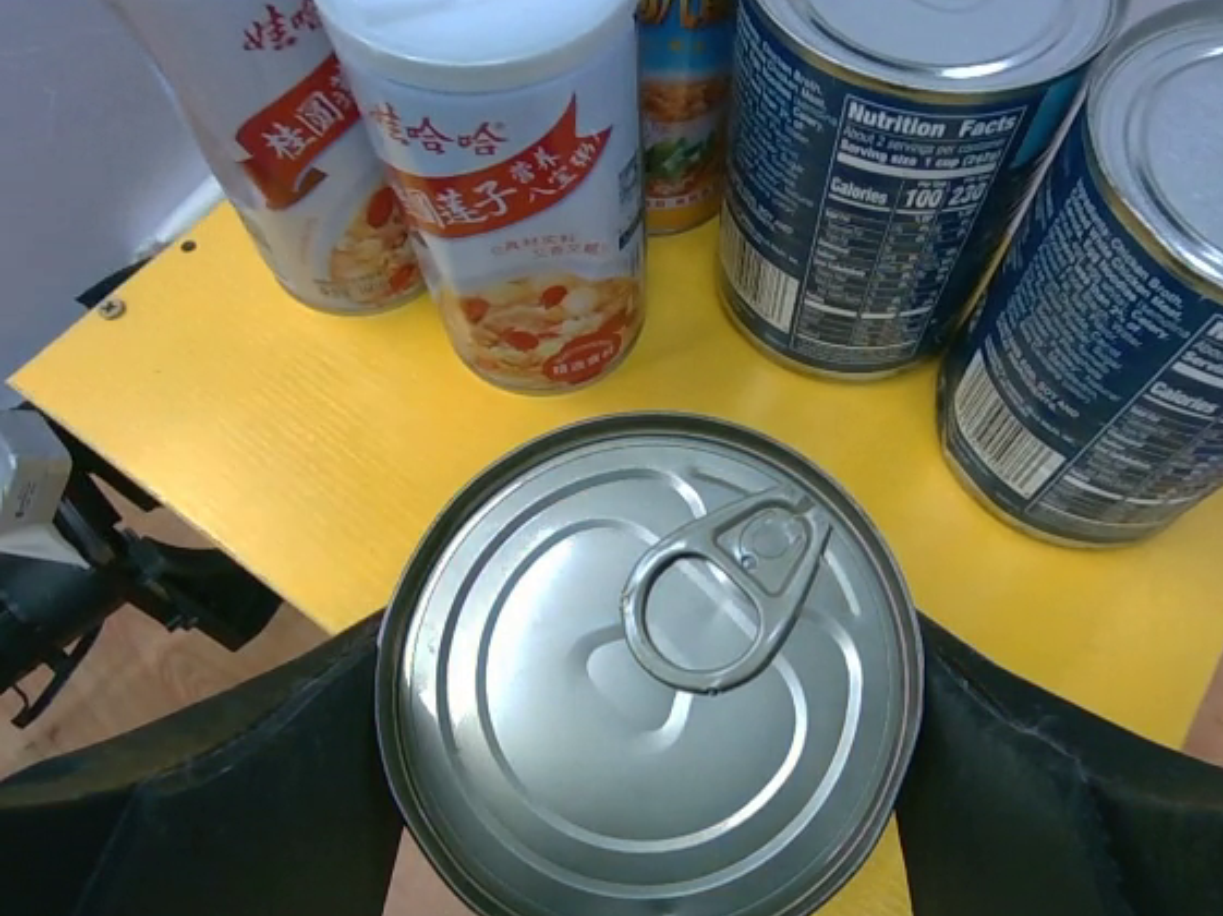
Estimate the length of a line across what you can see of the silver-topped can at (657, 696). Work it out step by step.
Real span ≈ 7.0 cm
Edge pixels: (406, 571), (889, 813)
Span in pixels = sqrt((889 - 406)^2 + (813 - 571)^2) = 540 px
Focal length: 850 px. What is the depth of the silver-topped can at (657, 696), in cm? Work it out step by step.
Depth = focal length * real span / span in pixels = 850 * 7.0 / 540 = 11.0 cm
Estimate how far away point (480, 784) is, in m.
0.106
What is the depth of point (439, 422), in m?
0.259
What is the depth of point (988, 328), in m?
0.216
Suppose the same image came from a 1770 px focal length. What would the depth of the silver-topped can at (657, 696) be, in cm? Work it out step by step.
Depth = focal length * real span / span in pixels = 1770 * 7.0 / 540 = 22.9 cm
